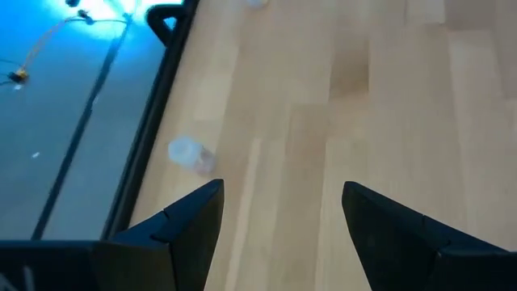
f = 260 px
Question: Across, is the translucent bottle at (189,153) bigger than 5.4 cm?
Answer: nope

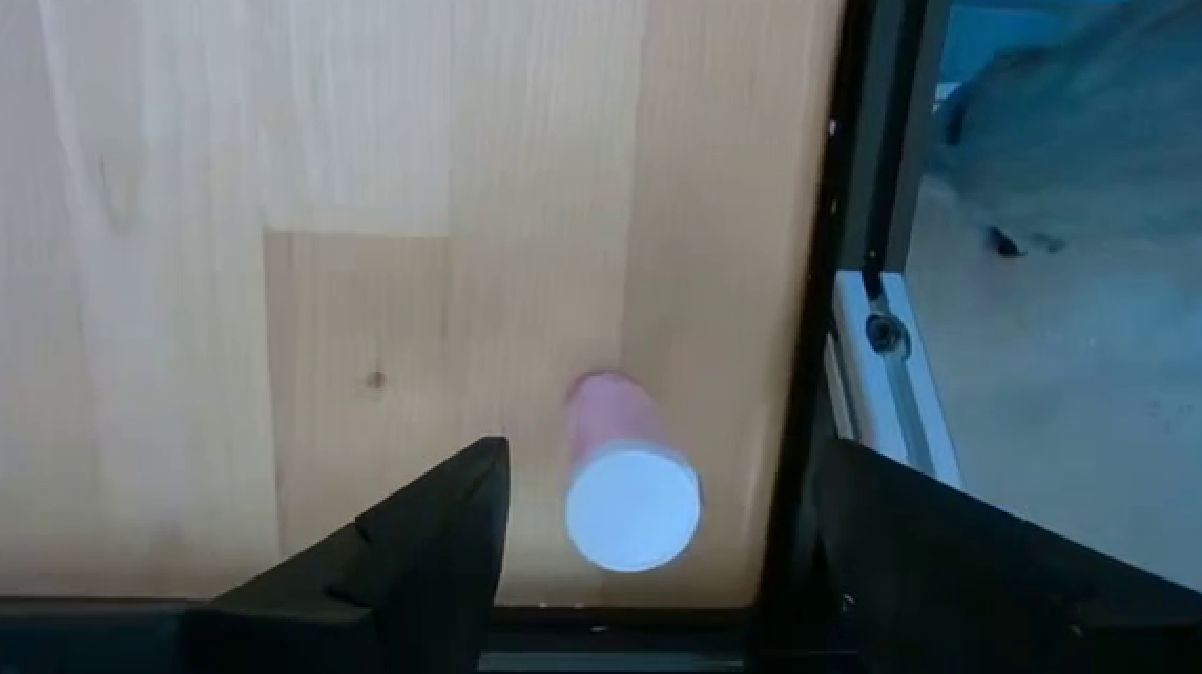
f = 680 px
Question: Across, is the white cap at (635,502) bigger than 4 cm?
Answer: nope

